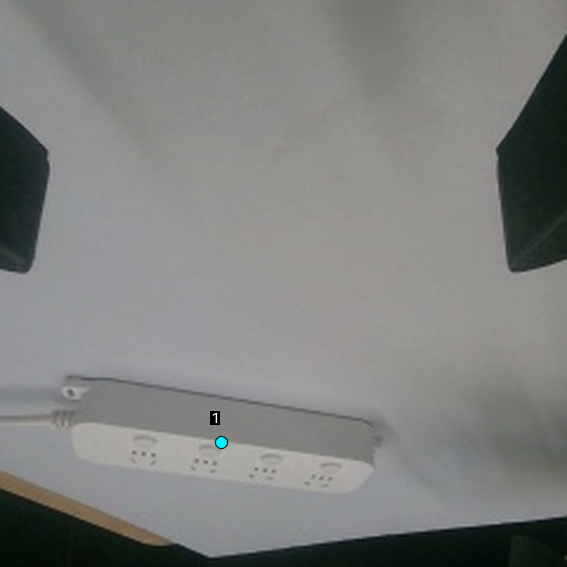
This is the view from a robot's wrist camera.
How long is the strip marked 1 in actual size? Roughly 19.4 centimetres
